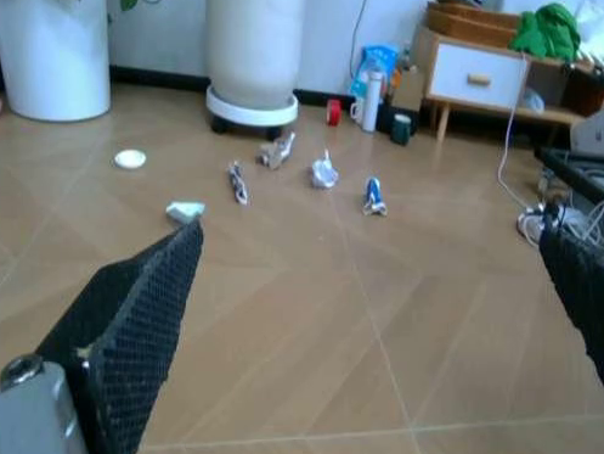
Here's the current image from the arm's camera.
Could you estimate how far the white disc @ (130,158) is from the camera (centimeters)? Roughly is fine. The camera is 135 centimeters from the white disc @ (130,158).
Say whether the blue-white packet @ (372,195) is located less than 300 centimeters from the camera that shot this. Yes.
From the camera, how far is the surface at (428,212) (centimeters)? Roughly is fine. 138 centimeters from the camera.
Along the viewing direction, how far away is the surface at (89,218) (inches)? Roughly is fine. About 43 inches.
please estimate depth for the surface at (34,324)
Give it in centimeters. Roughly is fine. 80 centimeters from the camera.
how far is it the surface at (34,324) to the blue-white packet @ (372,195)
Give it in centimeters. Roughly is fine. 96 centimeters or so.
